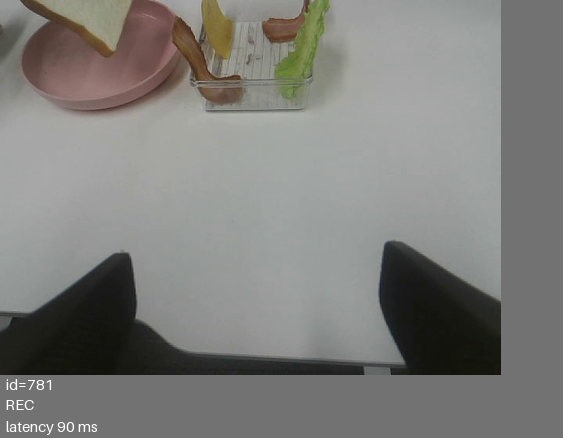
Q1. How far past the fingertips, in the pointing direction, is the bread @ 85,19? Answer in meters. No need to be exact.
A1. 0.32 meters

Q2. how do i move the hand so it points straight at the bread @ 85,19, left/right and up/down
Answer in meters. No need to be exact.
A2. left: 0.16 meters, up: 0.07 meters

